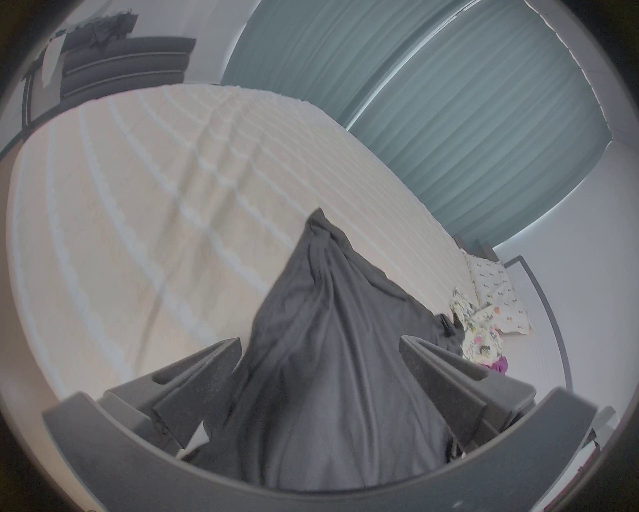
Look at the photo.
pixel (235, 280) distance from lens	6.8 inches
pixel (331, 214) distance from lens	13.2 inches
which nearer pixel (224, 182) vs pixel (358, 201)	pixel (224, 182)
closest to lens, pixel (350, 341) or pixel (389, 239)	pixel (350, 341)
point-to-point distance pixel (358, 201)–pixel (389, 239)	5.1 inches
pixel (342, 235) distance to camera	11.5 inches
